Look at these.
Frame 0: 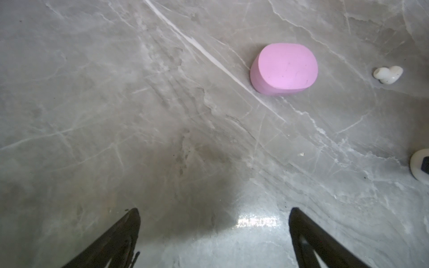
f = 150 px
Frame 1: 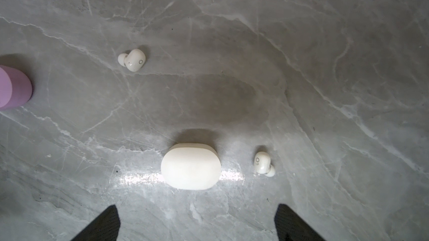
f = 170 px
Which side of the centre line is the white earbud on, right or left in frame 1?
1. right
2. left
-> 2
